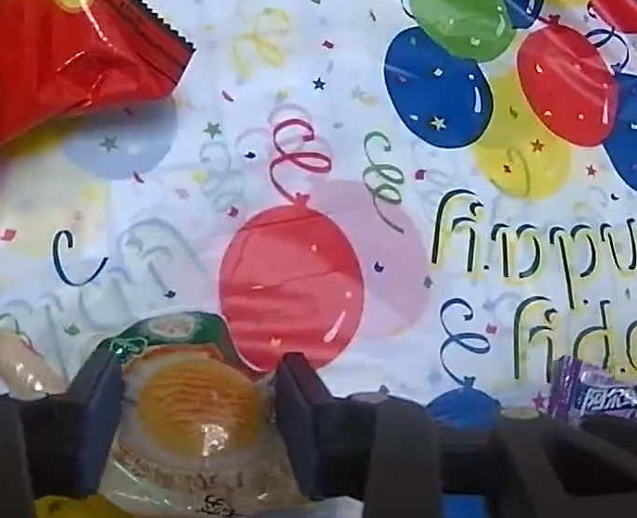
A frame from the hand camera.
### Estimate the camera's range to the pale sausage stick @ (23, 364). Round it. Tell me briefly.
Close to 18 cm.

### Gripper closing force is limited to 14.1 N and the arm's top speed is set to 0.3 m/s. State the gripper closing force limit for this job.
The gripper closing force is limited to 14.1 N.

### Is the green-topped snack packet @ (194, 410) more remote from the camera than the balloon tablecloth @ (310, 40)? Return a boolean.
false

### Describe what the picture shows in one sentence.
A dark gripper is positioned around a clear and green snack packet on a festive sheet printed with balloons, with a red packet and a purple wrapper nearby.

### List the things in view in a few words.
Snack packets, balloon-print tablecloth, dark gripper

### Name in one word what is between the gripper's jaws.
Packet

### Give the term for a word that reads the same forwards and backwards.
A palindrome

